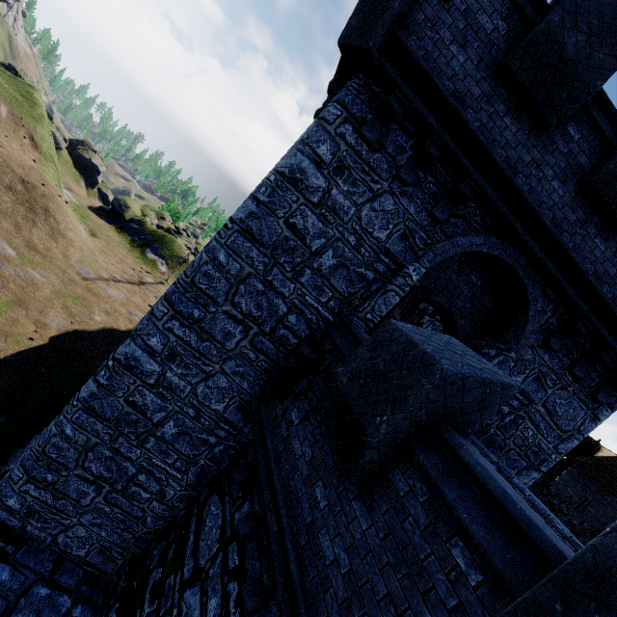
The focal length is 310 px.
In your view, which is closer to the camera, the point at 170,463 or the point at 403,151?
the point at 403,151

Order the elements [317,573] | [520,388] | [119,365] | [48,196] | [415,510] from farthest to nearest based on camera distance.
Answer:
1. [48,196]
2. [119,365]
3. [520,388]
4. [317,573]
5. [415,510]

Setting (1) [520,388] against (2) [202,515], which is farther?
(2) [202,515]

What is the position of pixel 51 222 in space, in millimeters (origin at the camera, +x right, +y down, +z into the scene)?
(-17632, -5922, 21172)

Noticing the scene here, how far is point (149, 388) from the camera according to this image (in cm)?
644

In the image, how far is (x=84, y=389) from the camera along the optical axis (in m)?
6.47

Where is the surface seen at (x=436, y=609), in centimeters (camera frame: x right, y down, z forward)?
(111, 262, 268)

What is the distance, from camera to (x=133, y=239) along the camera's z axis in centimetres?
3538

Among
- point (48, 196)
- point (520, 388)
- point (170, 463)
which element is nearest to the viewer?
point (520, 388)

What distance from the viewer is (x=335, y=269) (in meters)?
6.19

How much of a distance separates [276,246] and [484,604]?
542 cm

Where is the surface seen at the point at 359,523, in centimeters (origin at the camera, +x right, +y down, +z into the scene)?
(59, 251, 359)

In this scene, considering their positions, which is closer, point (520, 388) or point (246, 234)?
point (520, 388)

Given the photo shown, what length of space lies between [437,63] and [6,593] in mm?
13083

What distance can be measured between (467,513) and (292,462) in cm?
272

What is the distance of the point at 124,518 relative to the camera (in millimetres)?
7094

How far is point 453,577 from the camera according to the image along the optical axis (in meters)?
2.72

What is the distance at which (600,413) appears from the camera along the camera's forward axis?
24.7 ft

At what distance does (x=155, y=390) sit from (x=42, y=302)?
14.3 m

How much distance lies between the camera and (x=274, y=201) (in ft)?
19.0

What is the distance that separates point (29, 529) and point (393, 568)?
8474 mm

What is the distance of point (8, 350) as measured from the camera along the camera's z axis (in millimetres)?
12414

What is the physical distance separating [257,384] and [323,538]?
332 centimetres
